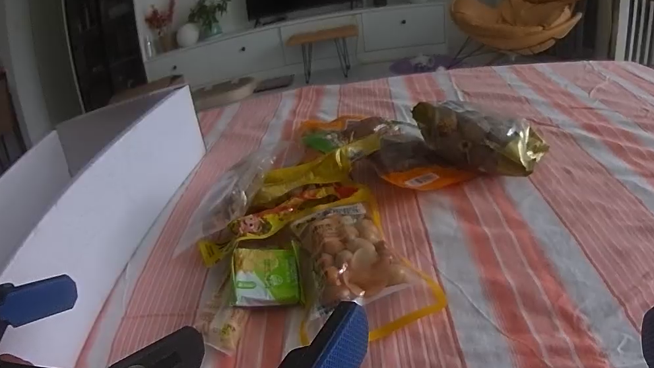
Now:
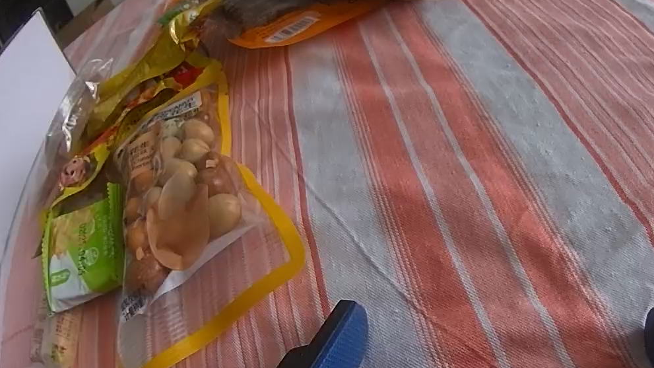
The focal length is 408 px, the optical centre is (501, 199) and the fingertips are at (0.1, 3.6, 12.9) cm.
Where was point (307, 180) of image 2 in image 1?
[440, 269]
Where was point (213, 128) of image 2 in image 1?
[376, 228]
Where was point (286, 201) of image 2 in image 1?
[427, 278]
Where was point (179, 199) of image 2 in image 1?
[366, 261]
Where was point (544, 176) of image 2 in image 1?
[572, 282]
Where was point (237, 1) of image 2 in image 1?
[379, 149]
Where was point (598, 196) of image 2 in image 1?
[599, 293]
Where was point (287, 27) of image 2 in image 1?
[418, 177]
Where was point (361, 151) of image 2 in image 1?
[473, 260]
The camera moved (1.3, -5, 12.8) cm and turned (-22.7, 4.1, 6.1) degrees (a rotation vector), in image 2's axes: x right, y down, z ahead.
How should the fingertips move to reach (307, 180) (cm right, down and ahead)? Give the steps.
Match in image 1: (440, 269)
Lens distortion: too large to triangulate
Depth ~ 14.9 cm
Right of the camera ~ -7.7 cm
Down from the camera ~ -0.8 cm
Offset = (right, down, depth) - fingertips = (-7.7, -0.8, 14.9) - (0.1, 3.6, 12.9) = (-7.8, -4.4, 2.0) cm
Between the fingers? no
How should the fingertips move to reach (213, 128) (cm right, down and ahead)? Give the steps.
Match in image 1: (376, 228)
Lens distortion: too large to triangulate
Depth ~ 14.9 cm
Right of the camera ~ -13.0 cm
Down from the camera ~ -3.2 cm
Offset = (right, down, depth) - fingertips = (-13.0, -3.2, 14.9) - (0.1, 3.6, 12.9) = (-13.1, -6.8, 2.0) cm
Between the fingers? no
